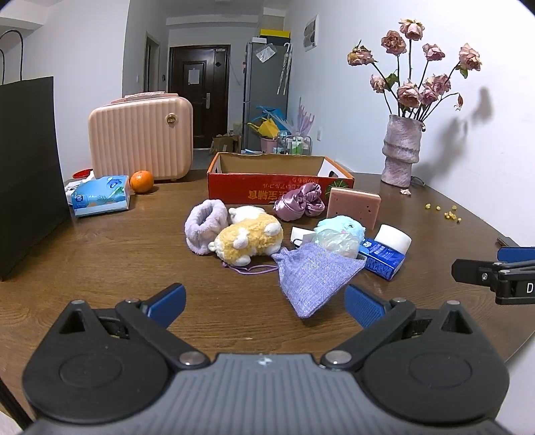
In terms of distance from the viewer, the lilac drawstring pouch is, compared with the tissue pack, closer.
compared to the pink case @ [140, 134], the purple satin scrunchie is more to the right in this shot.
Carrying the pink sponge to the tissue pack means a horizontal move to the left in the frame.
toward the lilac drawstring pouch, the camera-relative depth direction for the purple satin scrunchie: closer
